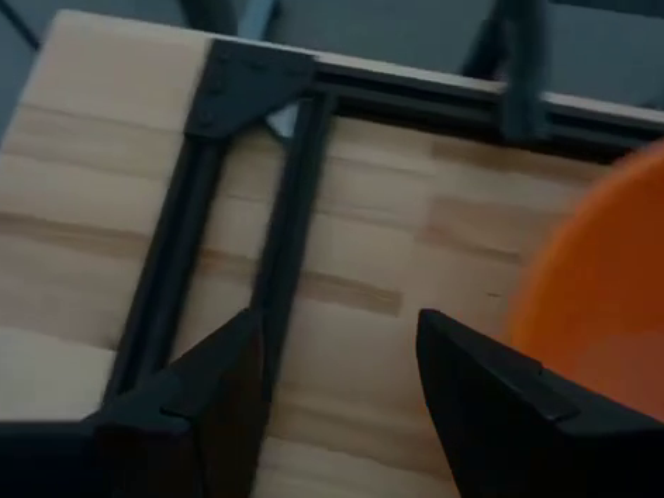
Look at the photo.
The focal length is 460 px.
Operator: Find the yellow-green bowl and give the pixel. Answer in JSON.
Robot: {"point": null}
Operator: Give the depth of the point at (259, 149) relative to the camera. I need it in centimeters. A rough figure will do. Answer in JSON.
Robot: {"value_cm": 26}
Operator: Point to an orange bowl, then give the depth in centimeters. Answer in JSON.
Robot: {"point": [642, 265], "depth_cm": 20}
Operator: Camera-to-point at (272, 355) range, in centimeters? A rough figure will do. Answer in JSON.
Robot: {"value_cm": 22}
